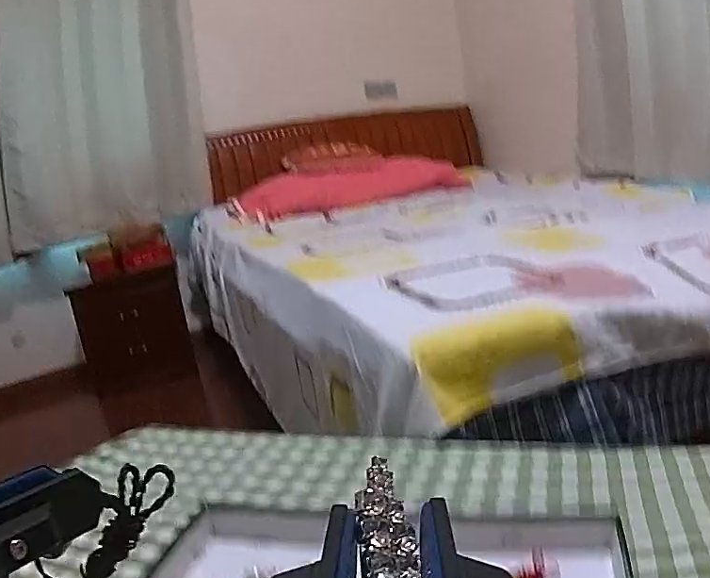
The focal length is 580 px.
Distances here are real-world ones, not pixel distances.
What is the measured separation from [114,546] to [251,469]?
434 mm

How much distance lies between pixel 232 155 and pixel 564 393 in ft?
7.097

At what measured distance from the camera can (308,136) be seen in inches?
104.46

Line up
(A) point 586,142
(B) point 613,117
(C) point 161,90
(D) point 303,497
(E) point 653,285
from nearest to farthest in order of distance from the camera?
(D) point 303,497
(E) point 653,285
(B) point 613,117
(A) point 586,142
(C) point 161,90

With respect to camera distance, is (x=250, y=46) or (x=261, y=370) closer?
(x=261, y=370)

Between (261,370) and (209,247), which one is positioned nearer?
(261,370)

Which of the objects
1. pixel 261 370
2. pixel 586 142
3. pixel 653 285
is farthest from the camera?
pixel 586 142

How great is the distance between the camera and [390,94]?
2839mm

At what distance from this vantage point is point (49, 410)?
214.3 centimetres

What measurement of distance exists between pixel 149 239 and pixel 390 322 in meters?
1.787

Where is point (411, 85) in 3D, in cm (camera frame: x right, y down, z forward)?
(27.5, -106.4, 287.0)

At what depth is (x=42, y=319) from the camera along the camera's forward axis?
7.749ft

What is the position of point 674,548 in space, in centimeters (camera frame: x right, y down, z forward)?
(23.7, 18.4, 34.8)

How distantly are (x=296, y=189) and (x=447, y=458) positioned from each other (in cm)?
182.9

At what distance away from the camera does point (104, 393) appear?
221.9cm

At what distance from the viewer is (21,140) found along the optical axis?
2116mm

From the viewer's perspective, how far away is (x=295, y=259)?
121.7 cm

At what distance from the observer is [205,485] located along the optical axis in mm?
567

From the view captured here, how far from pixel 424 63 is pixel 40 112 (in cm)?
187.7

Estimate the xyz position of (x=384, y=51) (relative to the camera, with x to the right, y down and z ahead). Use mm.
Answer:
(136, -1223, 2789)

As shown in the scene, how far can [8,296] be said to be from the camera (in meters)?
2.285

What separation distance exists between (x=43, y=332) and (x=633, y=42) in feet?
8.718

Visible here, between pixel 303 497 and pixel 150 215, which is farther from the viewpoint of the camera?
pixel 150 215
